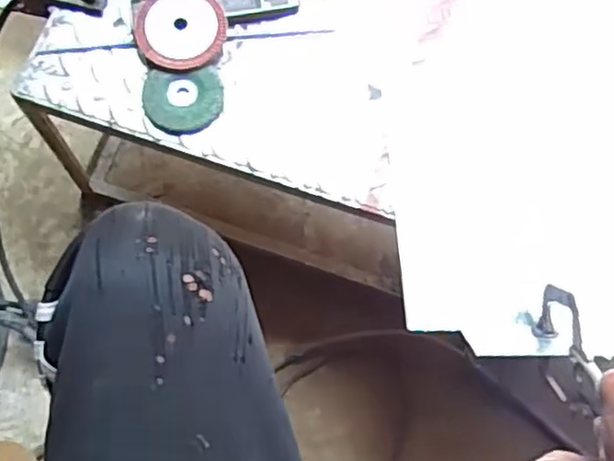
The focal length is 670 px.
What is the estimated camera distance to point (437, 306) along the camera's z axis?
0.645m

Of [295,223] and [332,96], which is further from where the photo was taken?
[295,223]

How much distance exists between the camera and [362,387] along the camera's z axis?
35.94 inches

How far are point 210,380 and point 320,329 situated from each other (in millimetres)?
637

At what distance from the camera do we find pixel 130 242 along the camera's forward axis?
350 mm

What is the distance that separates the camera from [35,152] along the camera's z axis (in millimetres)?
996

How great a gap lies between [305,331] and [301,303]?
41 mm

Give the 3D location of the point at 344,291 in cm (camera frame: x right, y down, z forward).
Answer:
(5.3, 8.7, 97.3)

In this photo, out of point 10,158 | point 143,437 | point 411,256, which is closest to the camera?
point 143,437

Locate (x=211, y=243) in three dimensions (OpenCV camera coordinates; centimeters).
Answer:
(-5.3, 0.7, 37.1)

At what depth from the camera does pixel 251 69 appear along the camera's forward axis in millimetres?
711

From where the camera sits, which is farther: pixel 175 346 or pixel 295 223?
pixel 295 223

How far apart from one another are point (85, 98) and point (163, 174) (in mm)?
317

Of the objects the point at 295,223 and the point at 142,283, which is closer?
the point at 142,283

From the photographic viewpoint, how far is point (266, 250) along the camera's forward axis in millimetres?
961

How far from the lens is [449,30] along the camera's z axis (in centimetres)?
75.2

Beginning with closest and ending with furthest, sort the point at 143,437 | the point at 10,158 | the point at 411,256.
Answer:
1. the point at 143,437
2. the point at 411,256
3. the point at 10,158

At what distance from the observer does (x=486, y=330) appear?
64.3 centimetres

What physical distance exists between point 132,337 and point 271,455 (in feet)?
0.325

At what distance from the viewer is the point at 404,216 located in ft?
2.213

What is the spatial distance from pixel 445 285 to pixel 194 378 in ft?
1.230

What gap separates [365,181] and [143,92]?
0.818ft

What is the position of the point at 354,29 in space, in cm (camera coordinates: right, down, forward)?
(5.1, -21.7, 72.8)
